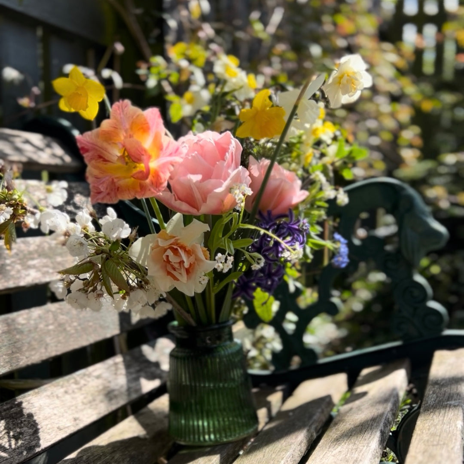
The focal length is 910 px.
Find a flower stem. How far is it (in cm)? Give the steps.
Pixel: (277, 150)
Endpoints: (251, 221), (308, 77)
Span in the image = sqrt((308 - 251)**2 + (221 - 77)**2) = 155 px
Actual span ~ 15.5 cm
Distance from the camera = focal length * actual span / span in the image = 910 * 15.5 / 155 = 91.0 cm
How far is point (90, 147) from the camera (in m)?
0.868
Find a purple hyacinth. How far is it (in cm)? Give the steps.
Pixel: (272, 253)
Endpoints: (247, 297), (293, 214)
Span in the image = sqrt((293 - 247)**2 + (297 - 214)**2) = 95 px
Actual span ~ 10.2 cm
Distance from the camera = focal length * actual span / span in the image = 910 * 10.2 / 95 = 97.7 cm
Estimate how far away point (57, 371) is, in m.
1.293
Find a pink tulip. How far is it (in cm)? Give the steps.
Pixel: (127, 154)
Endpoints: (94, 203), (157, 109)
Span in the image = sqrt((157 - 94)**2 + (203 - 109)**2) = 113 px
Actual span ~ 10.8 cm
Distance from the camera = focal length * actual span / span in the image = 910 * 10.8 / 113 = 87.0 cm
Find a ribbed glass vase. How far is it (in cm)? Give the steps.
Pixel: (209, 387)
Endpoints: (202, 328), (215, 444)
Span in the image = sqrt((215 - 202)**2 + (444 - 328)**2) = 117 px
Actual span ~ 13.2 cm
Distance from the camera = focal length * actual span / span in the image = 910 * 13.2 / 117 = 102.7 cm
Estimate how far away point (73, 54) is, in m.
1.479
